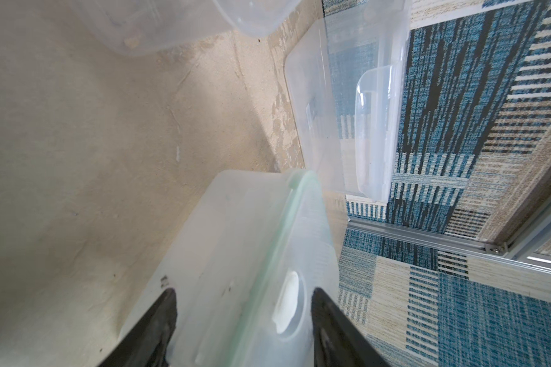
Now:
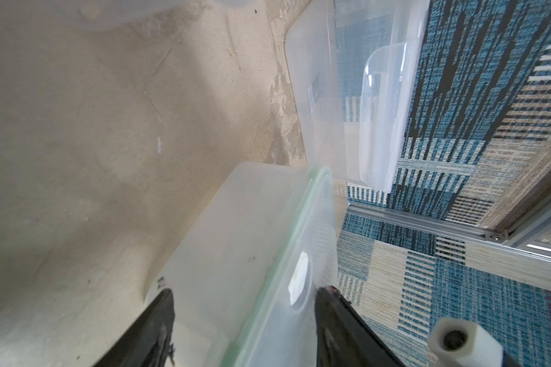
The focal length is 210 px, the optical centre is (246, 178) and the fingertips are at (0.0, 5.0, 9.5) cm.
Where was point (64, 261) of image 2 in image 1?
[96, 254]
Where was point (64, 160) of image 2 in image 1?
[102, 162]
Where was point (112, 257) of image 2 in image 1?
[135, 253]
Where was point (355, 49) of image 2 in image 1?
[347, 72]
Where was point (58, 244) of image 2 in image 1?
[92, 237]
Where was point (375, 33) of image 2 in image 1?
[365, 58]
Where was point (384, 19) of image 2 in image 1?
[372, 46]
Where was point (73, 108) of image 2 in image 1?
[112, 118]
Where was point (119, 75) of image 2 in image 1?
[148, 93]
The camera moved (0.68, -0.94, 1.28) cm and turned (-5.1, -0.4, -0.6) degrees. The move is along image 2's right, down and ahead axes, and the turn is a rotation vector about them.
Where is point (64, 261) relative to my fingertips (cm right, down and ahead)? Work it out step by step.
In image 1: (96, 254)
Lens distortion: small
Corrected for the turn = (96, 254) rotated by (5.1, 0.4, 0.6) degrees = (102, 232)
Parallax in x = 102 - 64 = 38 px
Pixels from centre = 102 - 246 = -144 px
Depth = (focal length * move right - pixels from centre * move ahead) / parallax = (210 * 0.68 - (-144) * 1.28) / 38 = (142.8 - (-184.32)) / 38 = 327.12 / 38 = 8.6 cm
Right of the camera ~ -7.5 cm
Down from the camera ~ 3.2 cm
From the fingertips = (right, down, depth) - fingertips = (-7.5, 3.2, 8.6) - (0.0, 5.0, 9.5) = (-7.5, -1.8, -0.9) cm
Between the fingers? no
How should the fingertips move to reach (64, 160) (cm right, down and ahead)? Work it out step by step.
In image 1: (102, 162)
Lens distortion: small
Corrected for the turn = (102, 162) rotated by (5.1, 0.4, 0.6) degrees = (103, 142)
Parallax in x = 103 - 64 = 39 px
Pixels from centre = 103 - 246 = -143 px
Depth = (focal length * move right - pixels from centre * move ahead) / parallax = (210 * 0.68 - (-143) * 1.28) / 39 = (142.8 - (-183.04)) / 39 = 325.84 / 39 = 8.4 cm
Right of the camera = (x - centre x) * depth / focal length = (64 - 246) * 8.4 / 210 = -7.3 cm
Down from the camera = (y - centre y) * depth / focal length = (160 - 178) * 8.4 / 210 = -0.7 cm
From the fingertips = (right, down, depth) - fingertips = (-7.3, -0.7, 8.4) - (0.0, 5.0, 9.5) = (-7.3, -5.7, -1.1) cm
Between the fingers? no
